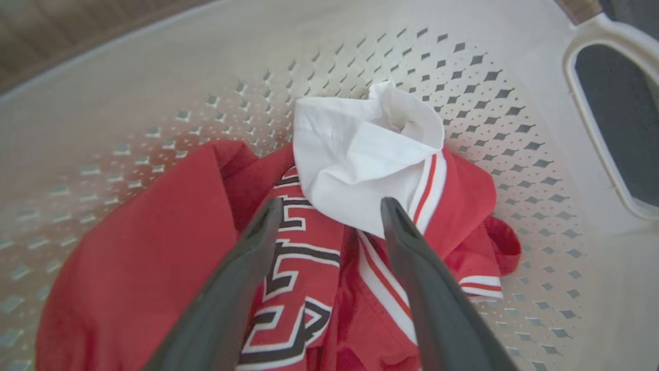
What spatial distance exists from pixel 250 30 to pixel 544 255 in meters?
0.215

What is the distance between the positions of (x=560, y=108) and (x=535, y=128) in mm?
16

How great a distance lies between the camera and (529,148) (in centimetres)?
15.4

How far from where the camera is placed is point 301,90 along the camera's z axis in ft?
0.514

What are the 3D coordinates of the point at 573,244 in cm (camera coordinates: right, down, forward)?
(14.9, 2.9, 14.9)

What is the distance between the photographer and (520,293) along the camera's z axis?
0.543 feet

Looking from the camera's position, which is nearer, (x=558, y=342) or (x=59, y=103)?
(x=59, y=103)

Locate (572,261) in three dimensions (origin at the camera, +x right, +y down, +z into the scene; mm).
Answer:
(149, 39, 148)

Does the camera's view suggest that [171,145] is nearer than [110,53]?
No

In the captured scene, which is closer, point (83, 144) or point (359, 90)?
point (83, 144)

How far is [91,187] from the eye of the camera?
0.113m

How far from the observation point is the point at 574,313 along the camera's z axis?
137mm

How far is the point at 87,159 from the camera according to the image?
100mm

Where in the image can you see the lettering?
[291, 258]

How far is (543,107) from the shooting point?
0.138 m

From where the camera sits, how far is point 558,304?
0.478ft

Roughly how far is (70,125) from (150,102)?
0.028m

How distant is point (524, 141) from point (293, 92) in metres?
0.148
